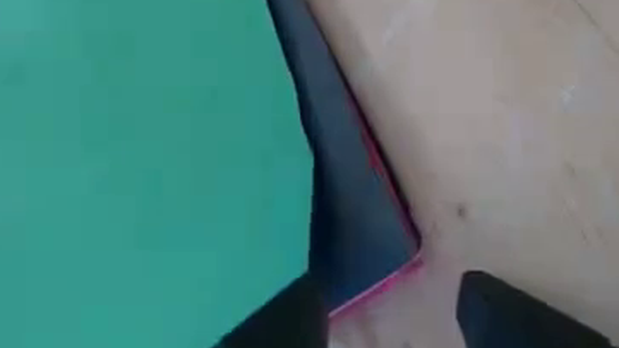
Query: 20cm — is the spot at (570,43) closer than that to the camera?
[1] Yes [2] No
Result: [1] Yes
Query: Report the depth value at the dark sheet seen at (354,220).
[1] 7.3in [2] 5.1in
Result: [2] 5.1in
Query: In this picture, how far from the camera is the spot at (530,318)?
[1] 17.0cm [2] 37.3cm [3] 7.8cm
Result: [3] 7.8cm
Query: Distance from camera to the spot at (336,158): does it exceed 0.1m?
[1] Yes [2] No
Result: [1] Yes
